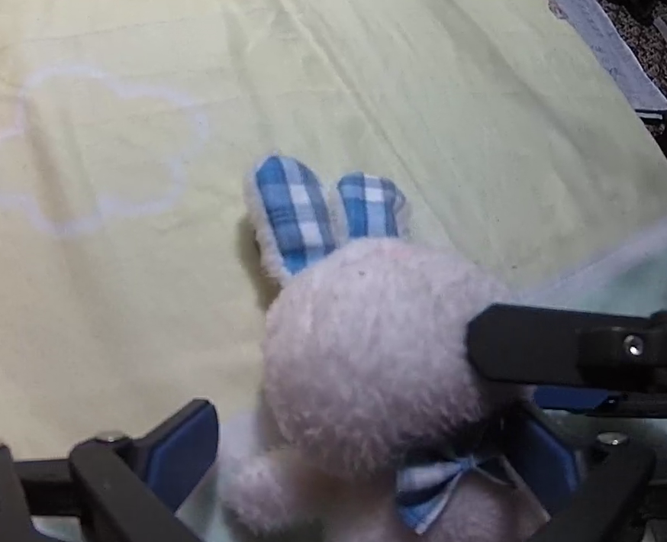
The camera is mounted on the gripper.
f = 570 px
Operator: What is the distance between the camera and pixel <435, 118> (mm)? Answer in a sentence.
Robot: Pixel <435, 118> is at a depth of 269 mm.
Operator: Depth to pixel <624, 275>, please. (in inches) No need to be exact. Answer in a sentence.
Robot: From where the picture was taken, pixel <624, 275> is about 11 in away.
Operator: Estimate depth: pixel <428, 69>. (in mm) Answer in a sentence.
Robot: The distance from the camera to pixel <428, 69> is 283 mm.
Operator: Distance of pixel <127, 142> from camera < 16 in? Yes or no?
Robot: yes
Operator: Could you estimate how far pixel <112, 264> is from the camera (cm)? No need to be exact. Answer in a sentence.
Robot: Relative to the camera, pixel <112, 264> sits at a depth of 19 cm.
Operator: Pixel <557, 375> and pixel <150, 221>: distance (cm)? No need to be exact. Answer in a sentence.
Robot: Taking depth into account, pixel <557, 375> and pixel <150, 221> are 14 cm apart.
